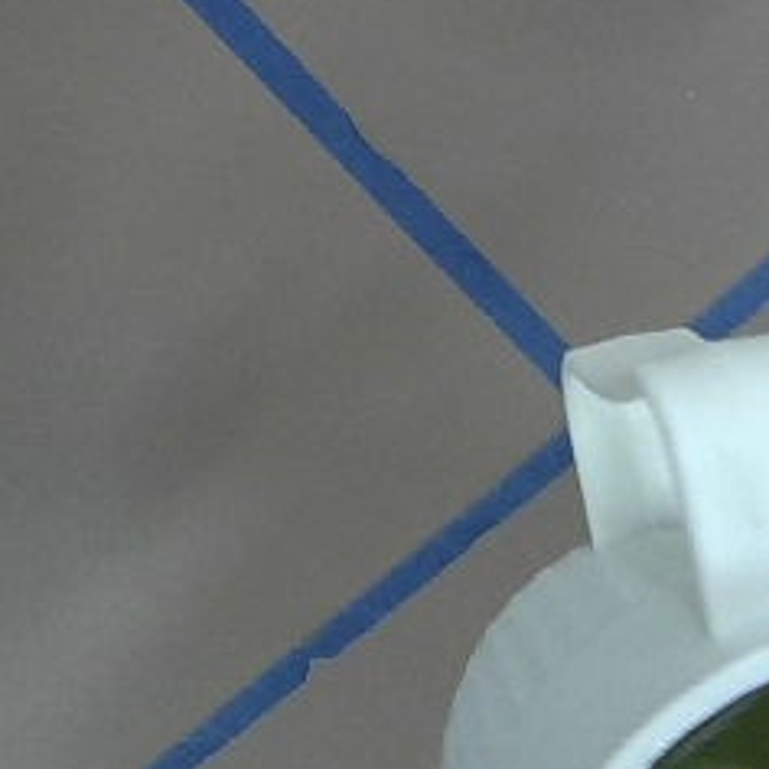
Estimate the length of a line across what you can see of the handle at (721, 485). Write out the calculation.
True size: about 3.2 cm
Edge pixels: (690, 333), (749, 614)
Size in the image = sqrt((749 - 690)^2 + (614 - 333)^2) = 287 px
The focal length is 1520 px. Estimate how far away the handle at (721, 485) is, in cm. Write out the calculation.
Distance from the camera = focal length * true size / size in the image = 1520 * 3.2 / 287 = 16.9 cm
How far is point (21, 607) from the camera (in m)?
0.39
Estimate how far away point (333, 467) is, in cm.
38.3
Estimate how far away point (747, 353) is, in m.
0.17
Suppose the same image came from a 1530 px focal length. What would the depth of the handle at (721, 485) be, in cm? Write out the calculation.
Distance from the camera = focal length * true size / size in the image = 1530 * 3.2 / 287 = 17.1 cm
